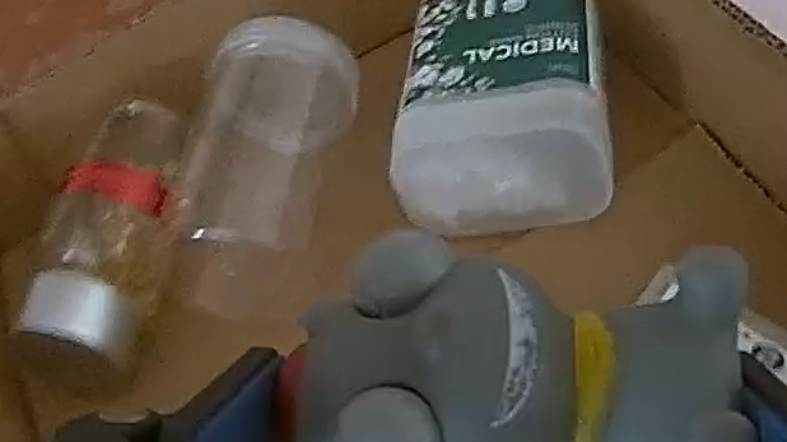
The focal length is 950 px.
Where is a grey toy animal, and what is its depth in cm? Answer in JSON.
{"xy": [459, 410], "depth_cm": 11.8}
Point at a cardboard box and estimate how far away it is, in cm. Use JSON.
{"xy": [741, 145], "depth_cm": 29.4}
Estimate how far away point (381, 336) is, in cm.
12.6
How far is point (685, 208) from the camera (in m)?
0.292
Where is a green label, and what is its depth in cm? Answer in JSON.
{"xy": [487, 31], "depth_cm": 29.8}
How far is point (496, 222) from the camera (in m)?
0.294
